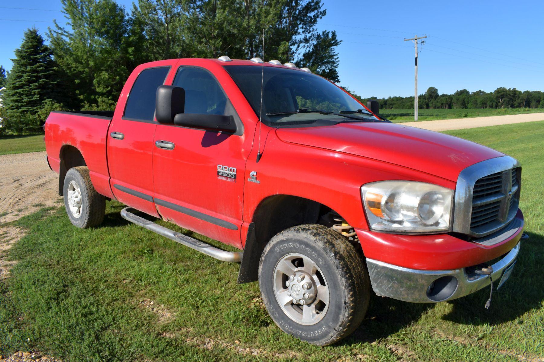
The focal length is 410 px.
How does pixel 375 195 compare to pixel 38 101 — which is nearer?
pixel 375 195

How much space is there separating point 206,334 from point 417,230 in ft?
5.53

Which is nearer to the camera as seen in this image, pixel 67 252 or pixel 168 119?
pixel 168 119

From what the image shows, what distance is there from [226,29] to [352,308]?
36.7 m

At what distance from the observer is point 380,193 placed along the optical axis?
7.97ft

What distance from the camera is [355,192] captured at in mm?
2490

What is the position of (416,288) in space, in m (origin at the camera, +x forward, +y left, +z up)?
(2.43, -0.85, -0.64)

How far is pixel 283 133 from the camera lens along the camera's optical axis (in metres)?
3.01

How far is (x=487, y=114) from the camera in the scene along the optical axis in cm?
5478

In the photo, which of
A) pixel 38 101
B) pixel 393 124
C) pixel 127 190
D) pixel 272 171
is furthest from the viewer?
pixel 38 101

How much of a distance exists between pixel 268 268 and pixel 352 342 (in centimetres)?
78

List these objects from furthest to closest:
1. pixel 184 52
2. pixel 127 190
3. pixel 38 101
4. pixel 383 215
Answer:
pixel 184 52, pixel 38 101, pixel 127 190, pixel 383 215

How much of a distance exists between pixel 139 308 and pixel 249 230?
1168 millimetres

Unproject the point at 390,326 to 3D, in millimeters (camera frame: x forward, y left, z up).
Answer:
(3102, -898, -1101)

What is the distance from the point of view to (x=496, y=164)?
106 inches

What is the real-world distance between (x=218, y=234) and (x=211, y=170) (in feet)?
1.84

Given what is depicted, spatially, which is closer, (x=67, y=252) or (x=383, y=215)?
(x=383, y=215)

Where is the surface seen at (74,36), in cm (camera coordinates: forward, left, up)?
(3978, 1912, 1400)

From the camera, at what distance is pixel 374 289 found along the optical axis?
2.55 m

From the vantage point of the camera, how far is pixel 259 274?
121 inches

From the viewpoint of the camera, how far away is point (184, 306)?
133 inches

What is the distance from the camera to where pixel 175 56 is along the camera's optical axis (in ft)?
125

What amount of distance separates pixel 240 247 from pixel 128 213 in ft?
6.13
